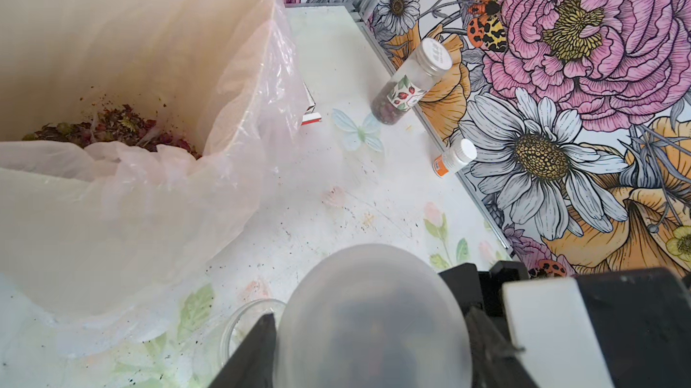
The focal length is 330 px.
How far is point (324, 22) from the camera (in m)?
0.704
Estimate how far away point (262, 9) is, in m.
0.247
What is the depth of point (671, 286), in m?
0.090
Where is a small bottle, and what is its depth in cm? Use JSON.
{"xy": [428, 63], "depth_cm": 53.7}
